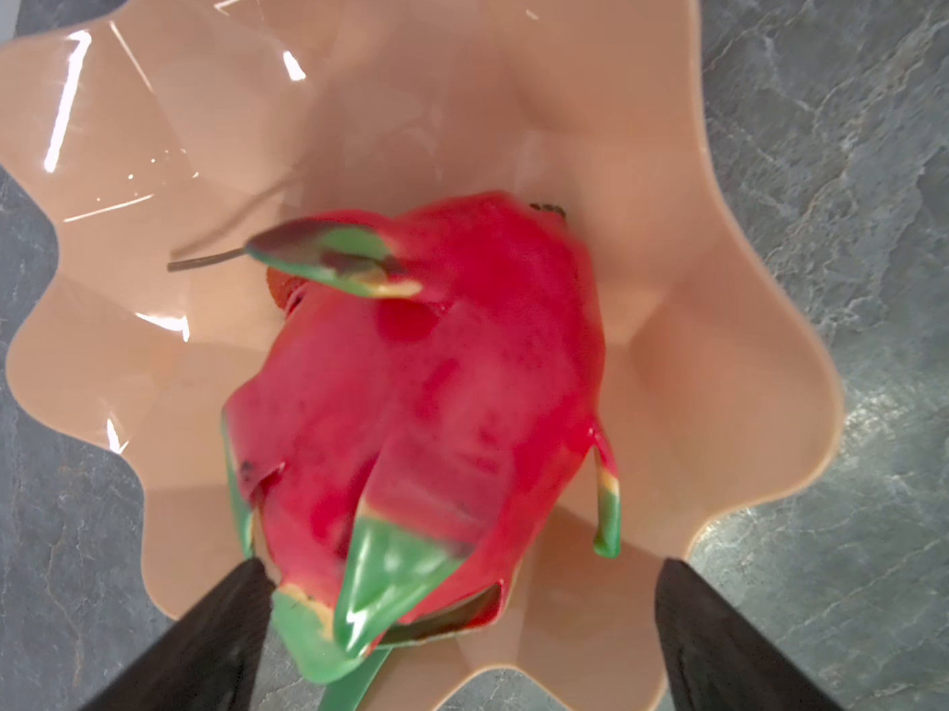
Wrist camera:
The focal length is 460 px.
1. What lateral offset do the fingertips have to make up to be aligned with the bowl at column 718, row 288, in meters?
Approximately 0.061 metres right.
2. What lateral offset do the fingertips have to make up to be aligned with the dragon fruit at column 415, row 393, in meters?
Approximately 0.008 metres left.
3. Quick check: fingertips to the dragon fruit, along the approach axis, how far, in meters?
0.016 metres in the pointing direction.
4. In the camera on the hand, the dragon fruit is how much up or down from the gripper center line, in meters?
Around 0.035 metres up, I think.
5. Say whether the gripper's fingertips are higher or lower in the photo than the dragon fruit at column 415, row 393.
The gripper's fingertips are lower in the photo.
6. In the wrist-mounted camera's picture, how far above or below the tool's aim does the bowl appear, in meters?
Estimate: 0.047 metres up.
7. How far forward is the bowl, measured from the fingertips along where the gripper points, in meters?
About 0.036 metres.
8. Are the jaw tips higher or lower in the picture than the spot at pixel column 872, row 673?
In the picture, the jaw tips appear higher than the spot at pixel column 872, row 673.
